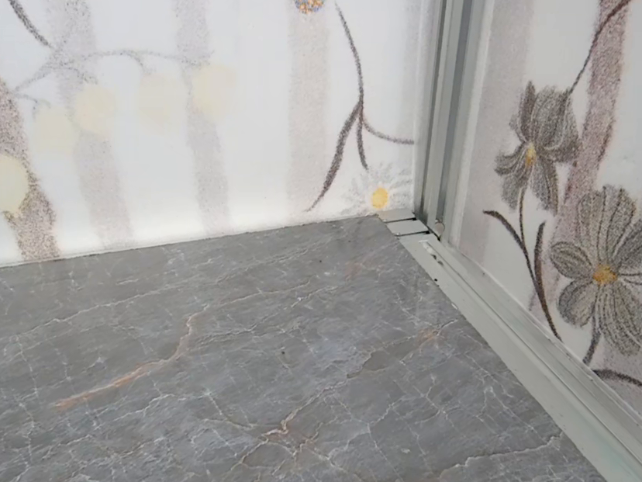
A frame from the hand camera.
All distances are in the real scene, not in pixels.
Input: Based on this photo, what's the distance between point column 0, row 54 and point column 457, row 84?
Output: 378 millimeters
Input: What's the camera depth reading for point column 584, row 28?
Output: 369 millimeters
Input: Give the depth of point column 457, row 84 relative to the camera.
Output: 494 millimeters
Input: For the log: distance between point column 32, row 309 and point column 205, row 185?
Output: 189 millimeters
